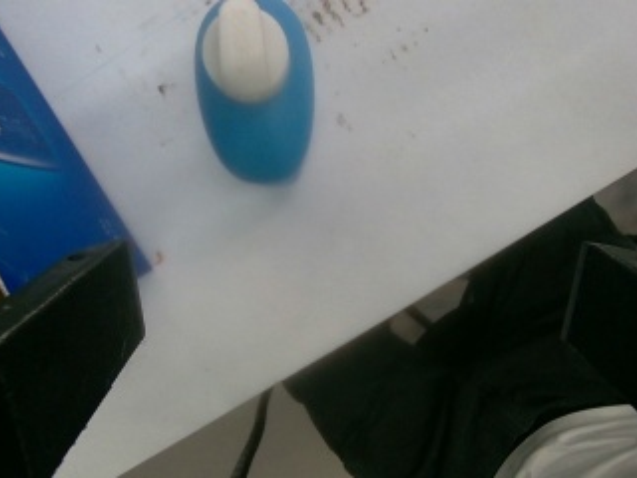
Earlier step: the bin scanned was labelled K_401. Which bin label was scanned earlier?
The bin scanned earlier was labelled K_401.

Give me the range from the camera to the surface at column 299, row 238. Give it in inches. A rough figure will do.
14 inches

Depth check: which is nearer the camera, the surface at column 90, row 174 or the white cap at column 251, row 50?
the white cap at column 251, row 50

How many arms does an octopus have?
An octopus has eight arms.

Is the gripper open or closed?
The gripper is open.

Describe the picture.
A blue bottle-like object with a white top lies on a scuffed white table beside a blue box-like item, with dark gripper jaws at the sides and someone in dark clothing below the table edge.

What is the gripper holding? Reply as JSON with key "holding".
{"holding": null}

